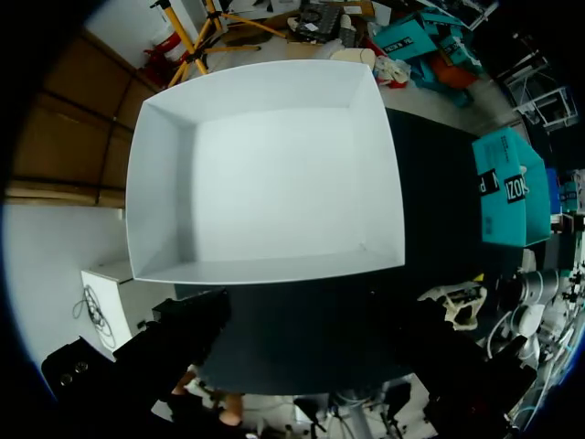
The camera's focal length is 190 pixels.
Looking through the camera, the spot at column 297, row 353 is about 14 inches away.
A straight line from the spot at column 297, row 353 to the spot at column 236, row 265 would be 9 inches long.
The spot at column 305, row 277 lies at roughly 8 inches from the camera.
